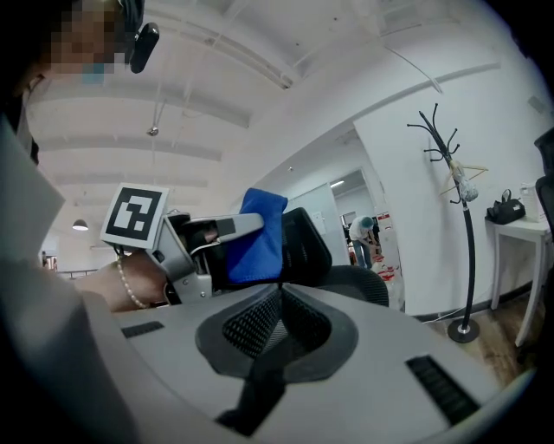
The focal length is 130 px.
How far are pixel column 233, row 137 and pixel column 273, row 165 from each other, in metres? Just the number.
1.76
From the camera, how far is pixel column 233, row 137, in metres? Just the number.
2.73
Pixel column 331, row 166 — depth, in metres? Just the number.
3.20
